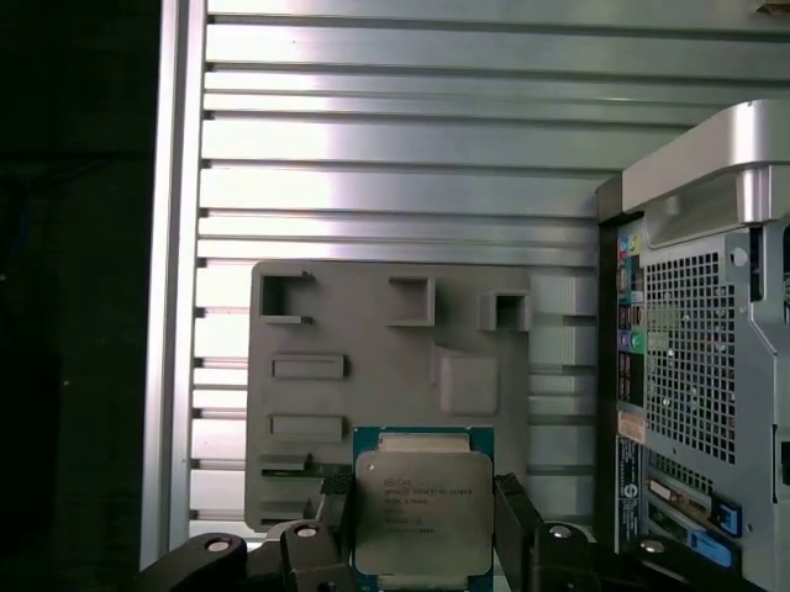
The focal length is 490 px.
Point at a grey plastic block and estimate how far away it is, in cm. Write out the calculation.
Position in the image: (294, 366)
Edge pixels: (272, 366), (343, 366)
Size in pixels = 343 - 272 = 71 px
Real size ≈ 5.4 cm
Depth = focal length * real size / size in pixels = 490 * 5.4 / 71 = 37.3 cm
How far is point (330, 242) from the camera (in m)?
0.392
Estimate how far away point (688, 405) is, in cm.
28.6
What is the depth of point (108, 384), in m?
1.200
